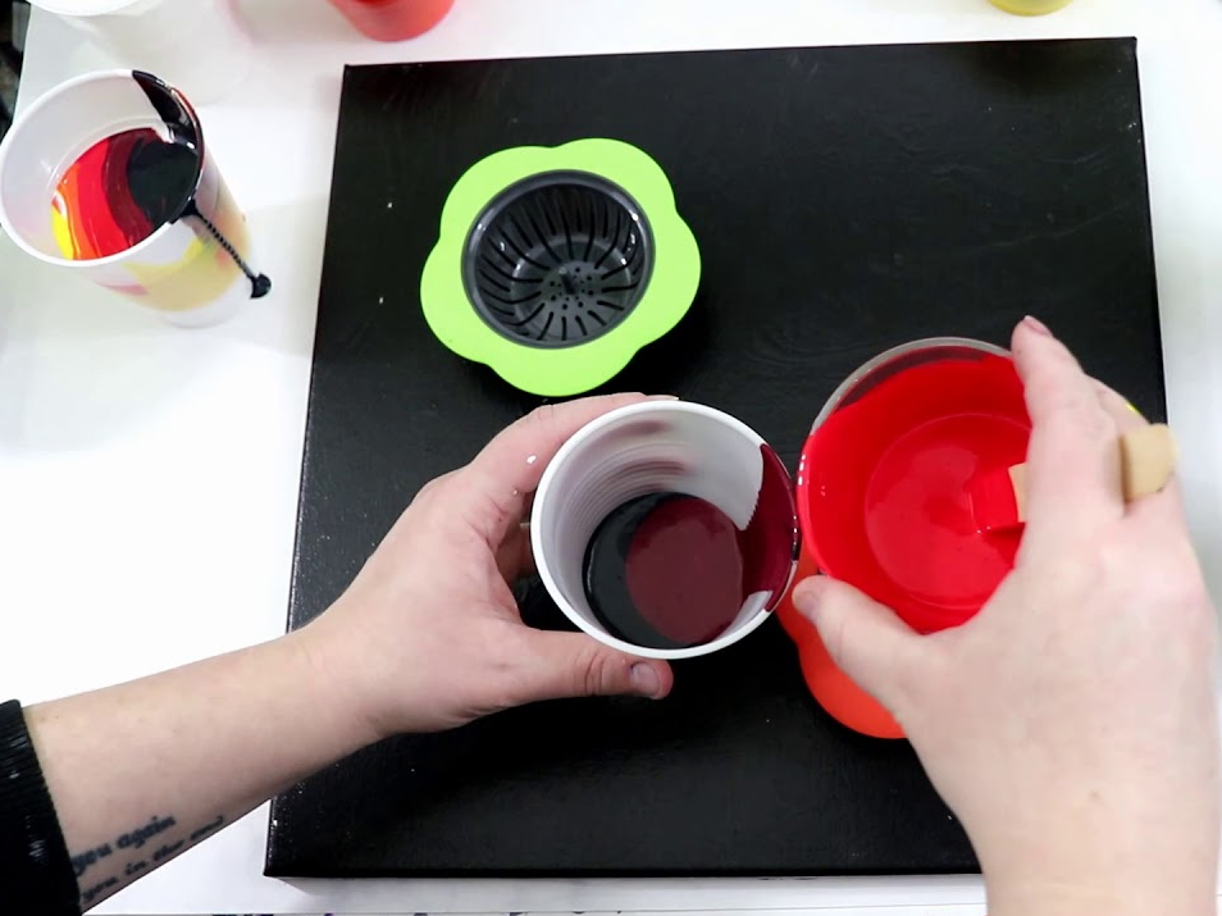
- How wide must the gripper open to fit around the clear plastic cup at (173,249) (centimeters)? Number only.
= 7.4
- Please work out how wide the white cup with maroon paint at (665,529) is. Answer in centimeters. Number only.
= 8.7
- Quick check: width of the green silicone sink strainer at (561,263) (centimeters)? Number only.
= 9.9
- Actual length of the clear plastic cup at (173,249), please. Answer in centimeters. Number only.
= 10.8
